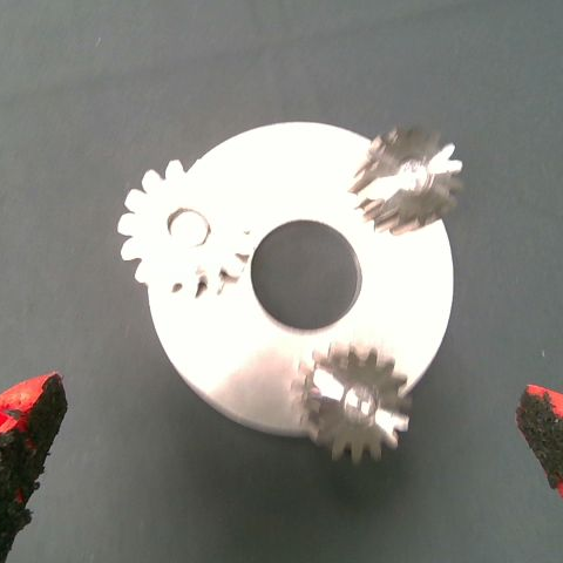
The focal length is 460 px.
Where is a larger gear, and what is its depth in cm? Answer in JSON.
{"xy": [190, 251], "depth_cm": 17.0}
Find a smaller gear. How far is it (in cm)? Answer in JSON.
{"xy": [354, 404], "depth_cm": 18.4}
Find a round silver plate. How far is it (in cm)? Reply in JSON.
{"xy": [279, 175], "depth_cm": 20.9}
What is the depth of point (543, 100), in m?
0.235
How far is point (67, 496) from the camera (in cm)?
19.4
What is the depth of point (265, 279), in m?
0.208
